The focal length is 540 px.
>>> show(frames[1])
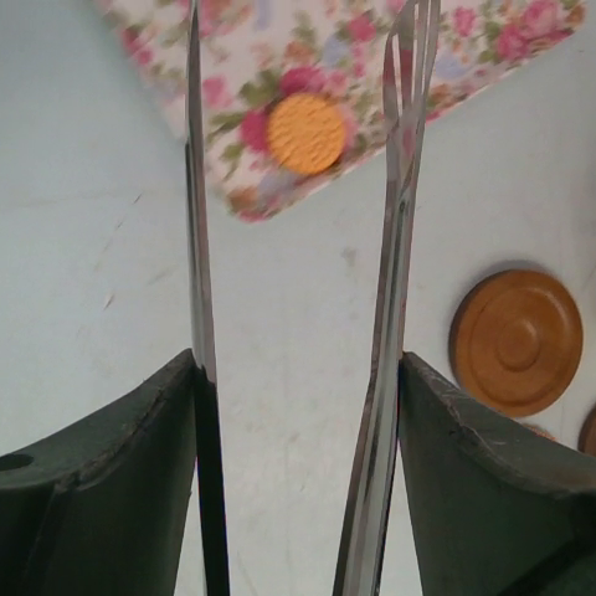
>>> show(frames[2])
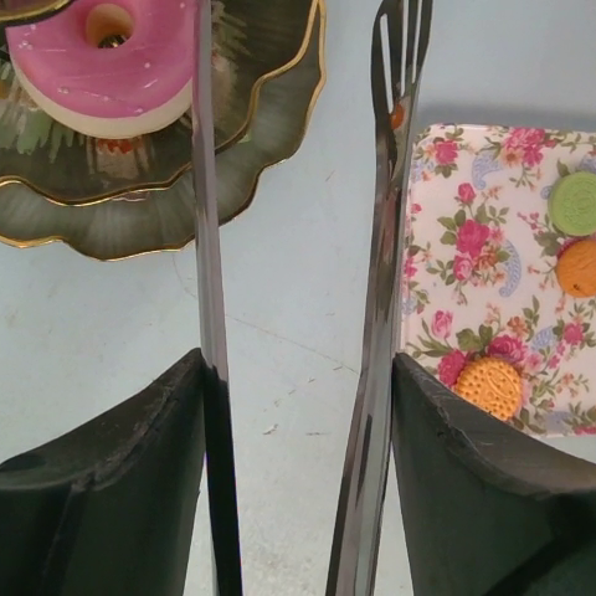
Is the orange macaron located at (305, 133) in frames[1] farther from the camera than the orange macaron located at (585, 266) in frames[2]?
No.
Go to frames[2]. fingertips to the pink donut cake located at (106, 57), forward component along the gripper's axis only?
Around 96 mm.
